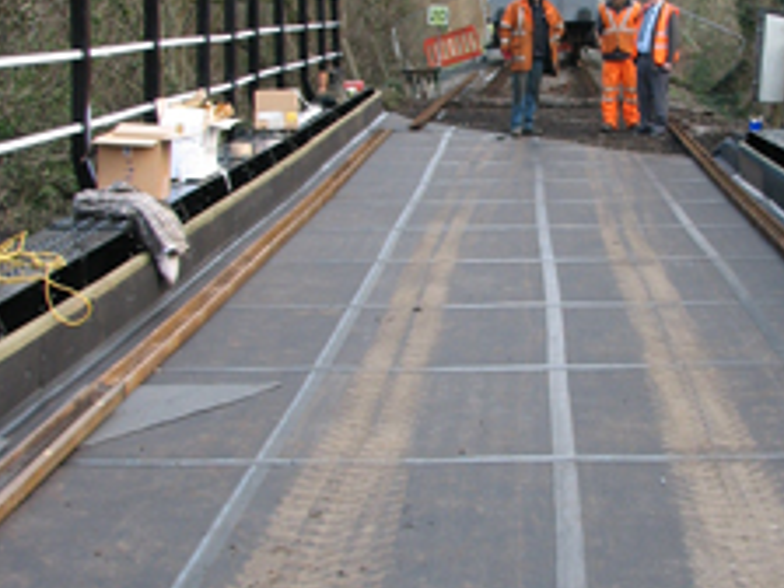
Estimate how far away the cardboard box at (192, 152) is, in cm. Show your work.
Edges: (195, 132), (195, 180)
Actual size ≈ 27.8 cm
Size in pixels = 180 − 132 = 48 px
Focal length ≈ 1350 px
Distance = focal length × actual size / size in pixels = 1350 × 27.8 / 48 = 781.9 cm
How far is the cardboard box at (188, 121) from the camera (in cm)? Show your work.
Edges: (156, 118), (213, 118)
Actual size ≈ 32.8 cm
Size in pixels = 213 − 156 = 57 px
Distance = focal length × actual size / size in pixels = 1350 × 32.8 / 57 = 776.8 cm
